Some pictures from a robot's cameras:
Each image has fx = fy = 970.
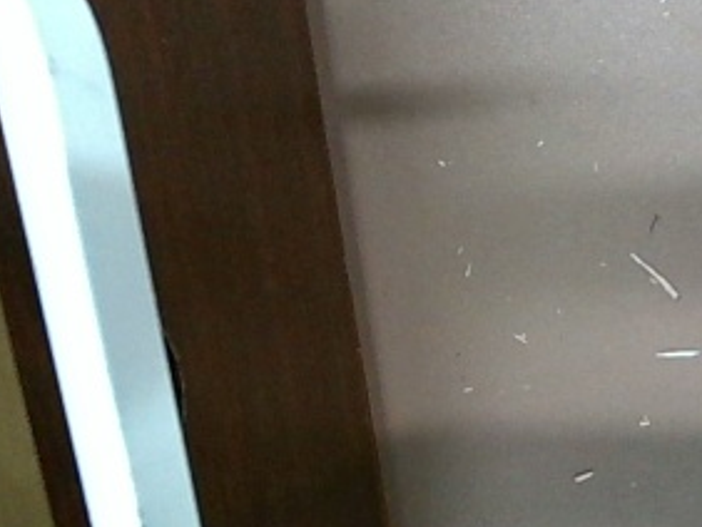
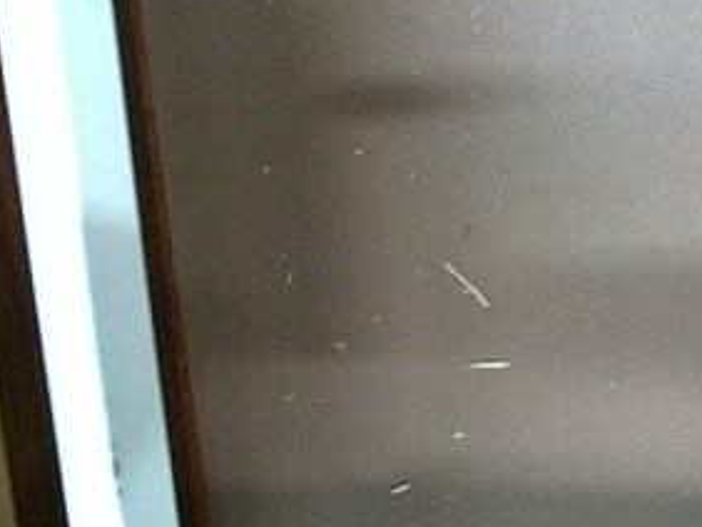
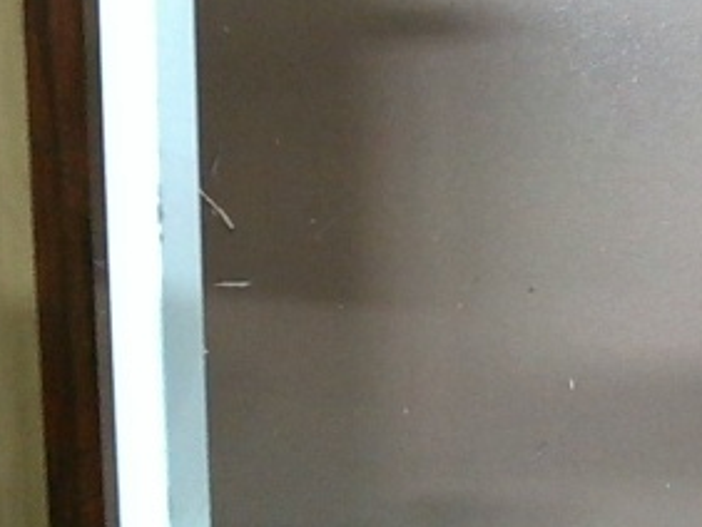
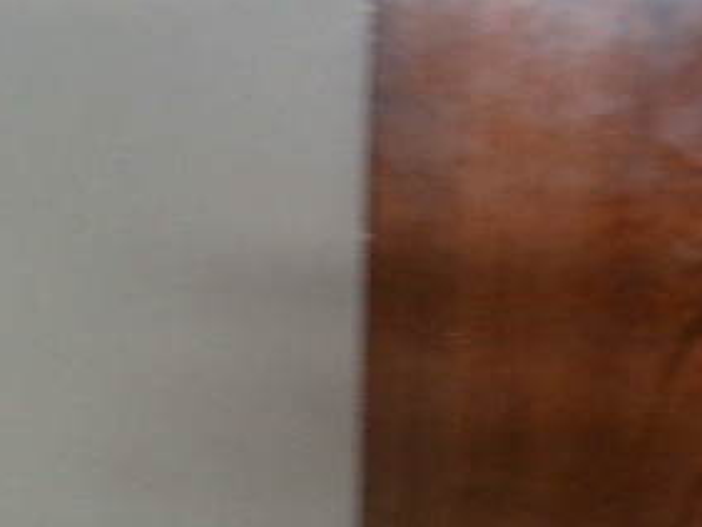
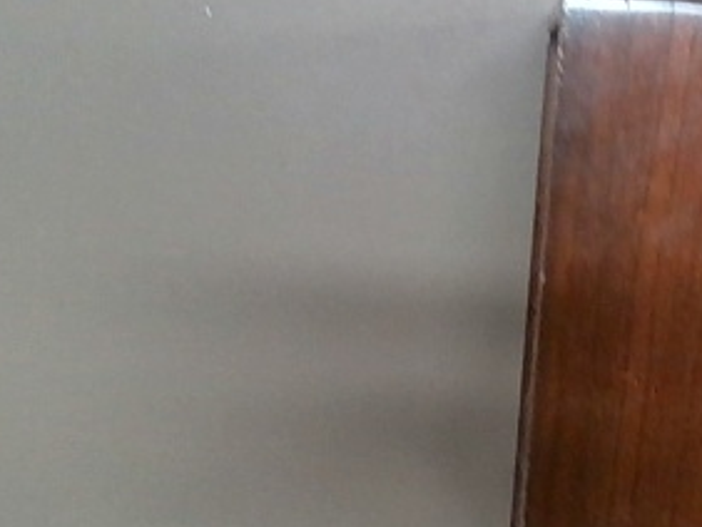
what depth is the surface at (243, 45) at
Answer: 59 centimeters
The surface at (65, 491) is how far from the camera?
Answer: 67 centimeters
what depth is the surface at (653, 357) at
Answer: 38 centimeters
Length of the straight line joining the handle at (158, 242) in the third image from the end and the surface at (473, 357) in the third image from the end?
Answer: 15 centimeters
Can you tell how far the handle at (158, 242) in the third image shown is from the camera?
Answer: 13 centimeters
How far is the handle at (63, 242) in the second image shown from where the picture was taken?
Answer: 12 centimeters
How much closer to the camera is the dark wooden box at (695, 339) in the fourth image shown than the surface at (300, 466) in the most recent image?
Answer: 27 centimeters
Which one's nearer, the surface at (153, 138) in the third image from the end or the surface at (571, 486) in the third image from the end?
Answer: the surface at (153, 138) in the third image from the end
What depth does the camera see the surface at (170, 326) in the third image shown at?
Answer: 13 centimeters
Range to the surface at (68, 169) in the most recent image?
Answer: 62 centimeters
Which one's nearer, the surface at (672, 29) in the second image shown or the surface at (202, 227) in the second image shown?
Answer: the surface at (672, 29) in the second image shown
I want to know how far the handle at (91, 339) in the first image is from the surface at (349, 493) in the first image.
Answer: 15 centimeters
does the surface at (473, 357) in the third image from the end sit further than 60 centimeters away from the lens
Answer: no
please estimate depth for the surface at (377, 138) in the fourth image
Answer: 38 centimeters
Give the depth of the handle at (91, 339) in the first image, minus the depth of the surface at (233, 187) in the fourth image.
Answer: -49 centimeters
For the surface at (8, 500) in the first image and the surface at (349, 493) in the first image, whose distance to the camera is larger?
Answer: the surface at (349, 493) in the first image
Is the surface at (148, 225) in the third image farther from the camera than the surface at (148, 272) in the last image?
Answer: no
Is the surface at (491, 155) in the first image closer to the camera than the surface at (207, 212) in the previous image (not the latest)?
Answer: yes
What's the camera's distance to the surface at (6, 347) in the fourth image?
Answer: 66 centimeters
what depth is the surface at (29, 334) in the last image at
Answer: 65 centimeters
